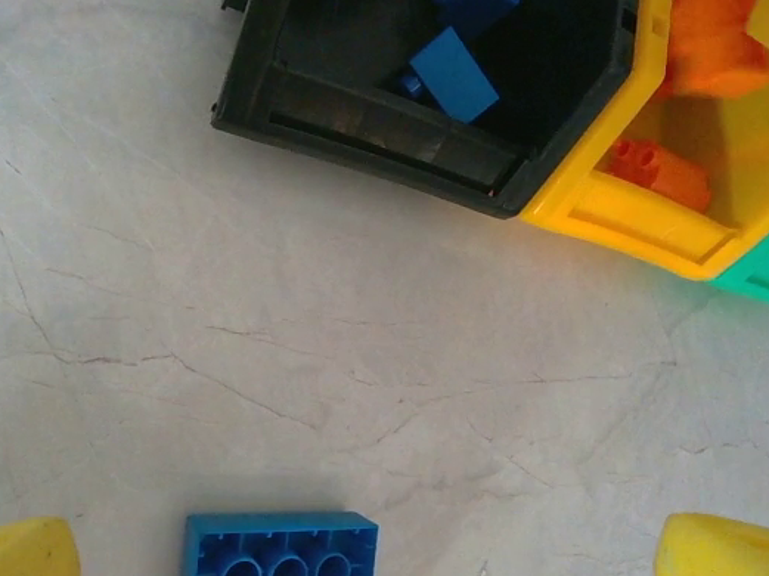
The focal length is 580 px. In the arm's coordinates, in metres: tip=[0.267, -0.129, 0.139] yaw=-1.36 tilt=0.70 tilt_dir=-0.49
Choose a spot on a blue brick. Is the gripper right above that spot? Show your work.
Blue brick: pixel (282, 569)
Where the gripper would land: (195, 448)
Offset right in the image ≈ 0.026 m
Offset up in the image ≈ -0.041 m
Image right, in the arm's axes = (cos(yaw), sin(yaw)) = (cos(-1.36), sin(-1.36)) = (0.209, -0.978)
Image up, in the arm's axes = (-sin(yaw), cos(yaw)) = (0.978, 0.209)
Move = offset right × image right + offset up × image up = 0.026 × (0.209, -0.978) + (-0.041) × (0.978, 0.209) = (-0.035, -0.034) m
New position = tip + move = (0.267, -0.129) + (-0.035, -0.034) = (0.232, -0.163) m
Length of the move = √((-0.035)² + (-0.034)²) = 0.049 m
Lined up (within 0.02 m)? 0.049 ≥ 0.02, so no
